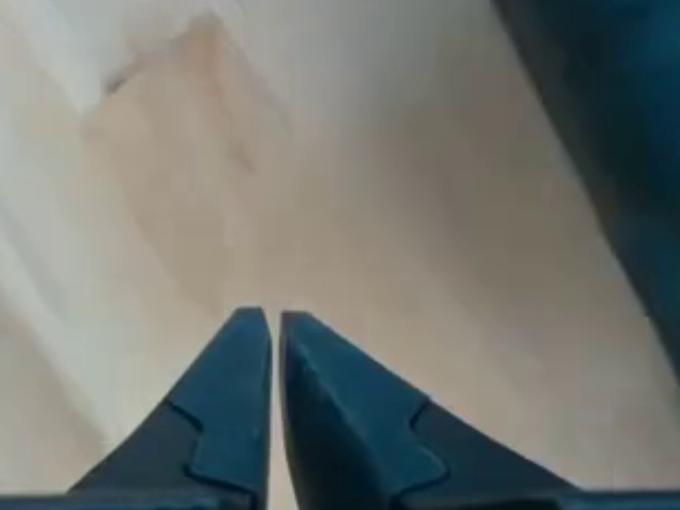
Input: From pixel column 255, row 54, how far is pixel column 167, row 202?
1) 71 mm
2) 25 mm
3) 42 mm
4) 120 mm
Output: 3
Input: What's the camera's distance to pixel column 114, row 278?
1) 179 mm
2) 85 mm
3) 40 mm
Output: 1
Input: For this image, determine the depth of pixel column 368, row 189.
1) 52 mm
2) 166 mm
3) 93 mm
Output: 2
